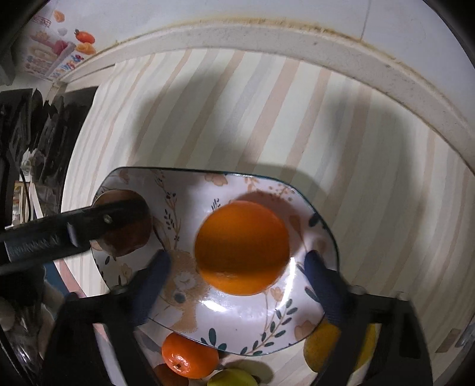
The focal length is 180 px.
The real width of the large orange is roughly 6.0 cm.
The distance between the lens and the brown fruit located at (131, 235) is 13.5 cm.
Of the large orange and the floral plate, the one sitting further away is the floral plate.
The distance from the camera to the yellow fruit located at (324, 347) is 8.8 cm.
